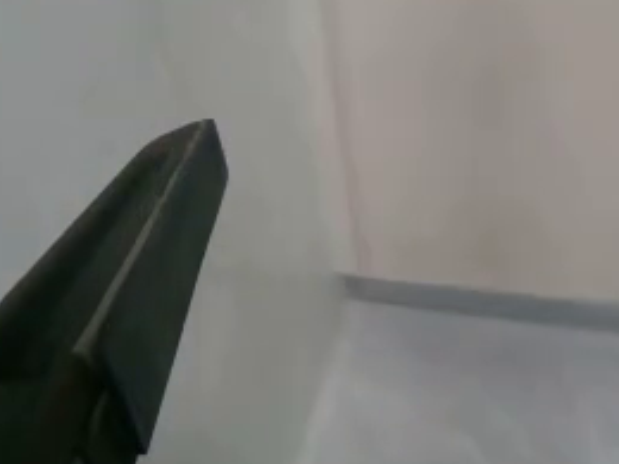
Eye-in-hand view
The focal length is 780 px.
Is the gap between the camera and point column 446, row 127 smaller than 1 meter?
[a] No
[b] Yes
b
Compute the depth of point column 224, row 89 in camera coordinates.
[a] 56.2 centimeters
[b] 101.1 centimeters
a
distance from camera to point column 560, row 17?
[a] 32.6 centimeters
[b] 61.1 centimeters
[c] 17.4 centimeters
b
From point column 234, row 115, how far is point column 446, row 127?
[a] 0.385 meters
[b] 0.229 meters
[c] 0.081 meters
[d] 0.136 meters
b
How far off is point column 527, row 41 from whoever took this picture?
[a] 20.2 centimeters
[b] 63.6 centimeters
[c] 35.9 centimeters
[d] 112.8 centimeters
b
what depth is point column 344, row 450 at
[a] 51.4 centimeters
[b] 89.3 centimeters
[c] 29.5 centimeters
b
